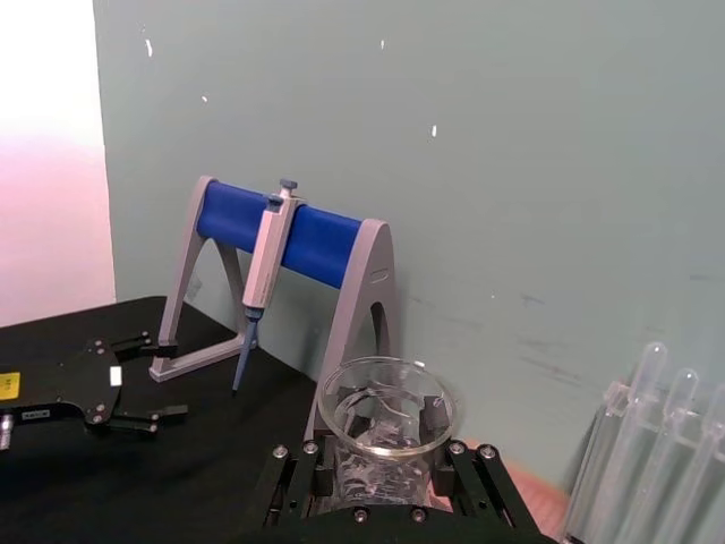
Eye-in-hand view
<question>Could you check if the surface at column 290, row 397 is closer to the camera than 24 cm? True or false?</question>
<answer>false</answer>
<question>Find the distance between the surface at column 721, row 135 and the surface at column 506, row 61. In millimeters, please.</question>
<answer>roughly 176 mm</answer>
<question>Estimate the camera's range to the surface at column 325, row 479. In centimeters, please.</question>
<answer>roughly 13.9 cm</answer>
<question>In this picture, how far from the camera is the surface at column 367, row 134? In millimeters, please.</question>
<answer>roughly 510 mm</answer>
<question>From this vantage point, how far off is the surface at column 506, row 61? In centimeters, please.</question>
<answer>roughly 39.7 cm</answer>
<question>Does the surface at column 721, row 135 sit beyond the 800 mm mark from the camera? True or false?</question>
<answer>false</answer>
